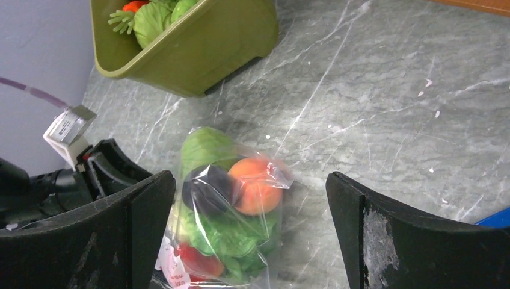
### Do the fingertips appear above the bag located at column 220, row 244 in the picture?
Yes.

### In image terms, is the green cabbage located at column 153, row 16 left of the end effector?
Yes.

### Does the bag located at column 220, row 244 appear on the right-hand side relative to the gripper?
No.

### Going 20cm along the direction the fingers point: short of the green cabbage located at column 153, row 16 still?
Yes.

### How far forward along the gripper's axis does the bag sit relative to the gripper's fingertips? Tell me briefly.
Roughly 2.6cm.

